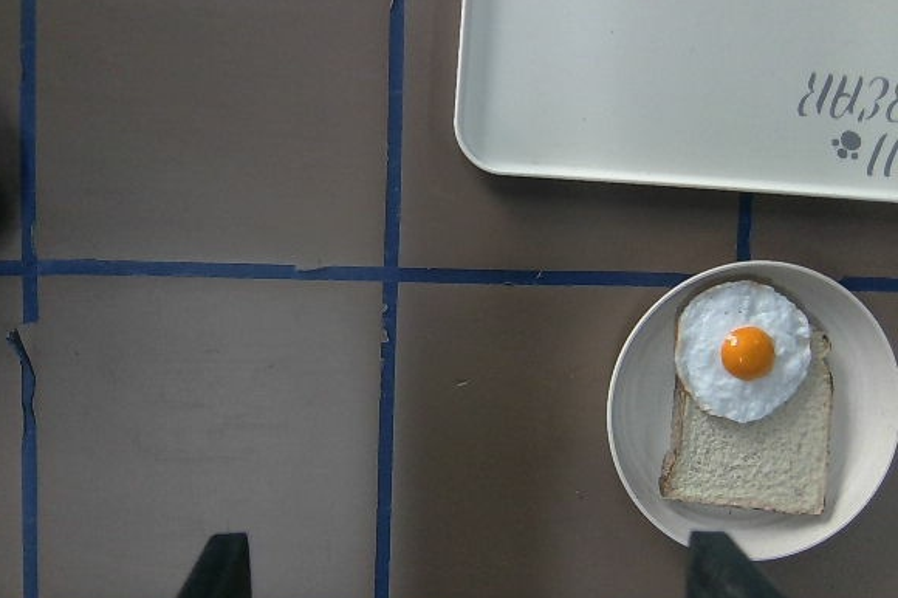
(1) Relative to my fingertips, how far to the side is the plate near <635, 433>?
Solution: I need to move sideways to line up with the plate near <635, 433>, and the move is 13.9 centimeters right.
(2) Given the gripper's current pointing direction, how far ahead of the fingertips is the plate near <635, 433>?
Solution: Looking down the gripper's axis, the fingertips are behind the plate near <635, 433> by 31.7 centimeters.
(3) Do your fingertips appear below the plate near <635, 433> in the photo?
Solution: Yes.
